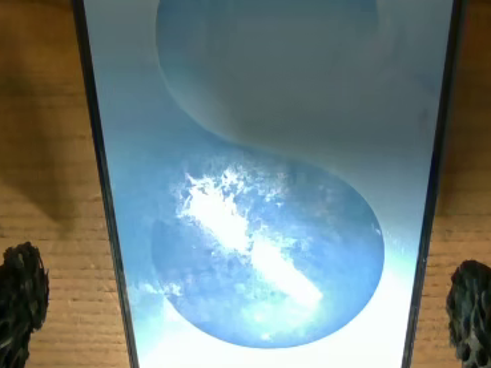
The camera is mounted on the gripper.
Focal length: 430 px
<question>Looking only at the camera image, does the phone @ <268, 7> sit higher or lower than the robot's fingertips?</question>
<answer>higher</answer>
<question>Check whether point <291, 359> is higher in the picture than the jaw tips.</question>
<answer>no</answer>
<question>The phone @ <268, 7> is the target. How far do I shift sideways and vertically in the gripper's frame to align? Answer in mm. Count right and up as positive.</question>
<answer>(5, 58)</answer>
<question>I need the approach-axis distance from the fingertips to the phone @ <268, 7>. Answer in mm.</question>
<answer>15</answer>
